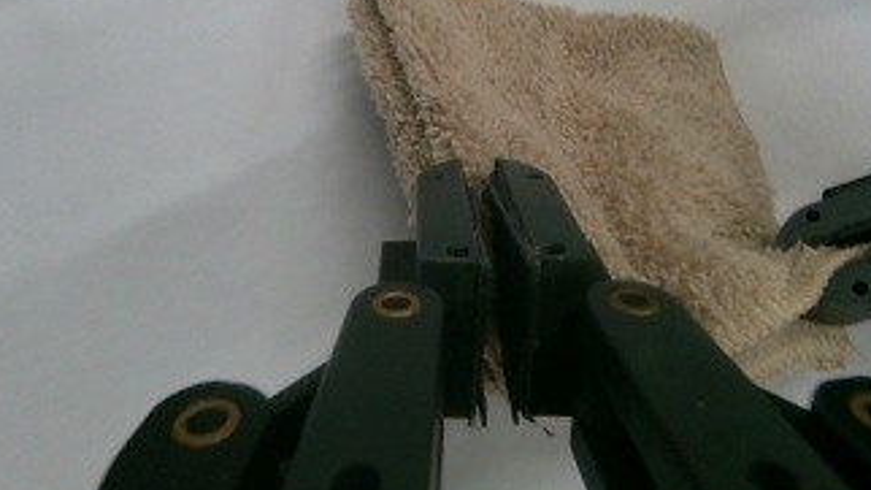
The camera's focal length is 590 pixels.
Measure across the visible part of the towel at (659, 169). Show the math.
True size ~ 13.6 cm
Opposite edges: (349, 8), (841, 264)
Apparent size = sqrt((841 - 349)**2 + (264 - 8)**2) = 555 px
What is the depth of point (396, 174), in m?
0.161
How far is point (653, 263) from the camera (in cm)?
14.3
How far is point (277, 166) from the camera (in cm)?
15.1
